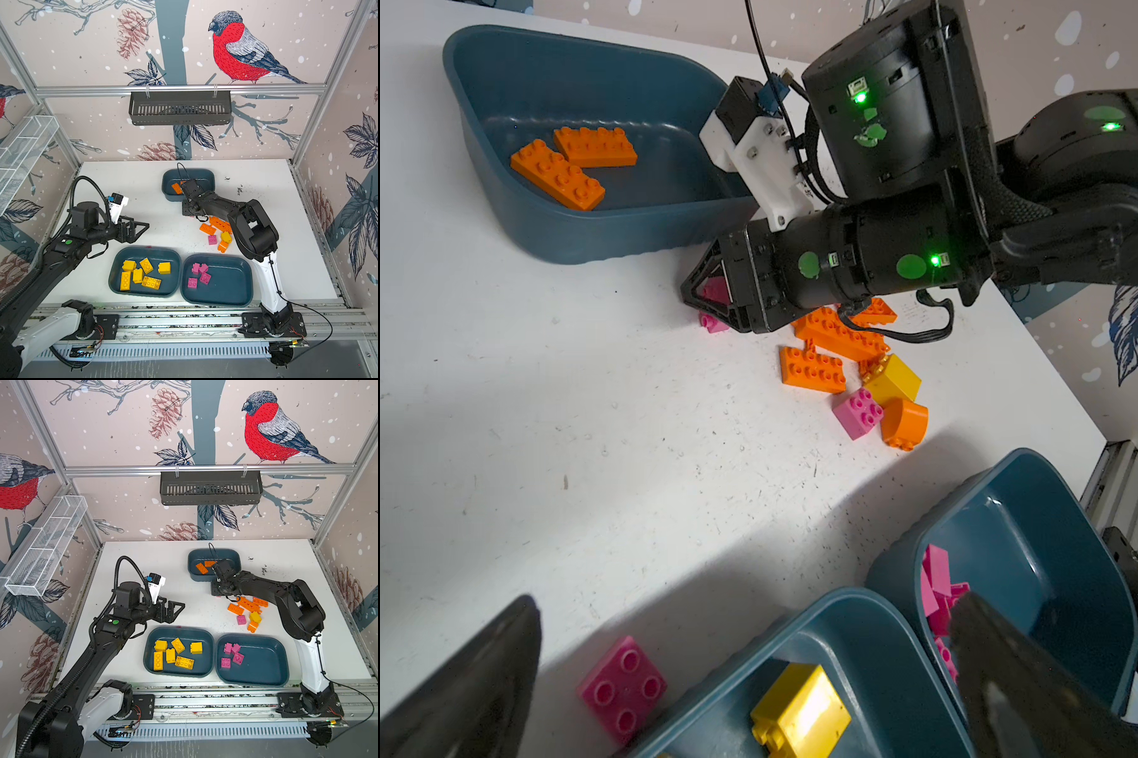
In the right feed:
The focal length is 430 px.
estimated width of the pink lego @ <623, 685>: 34 mm.
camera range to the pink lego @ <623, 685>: 210 mm.
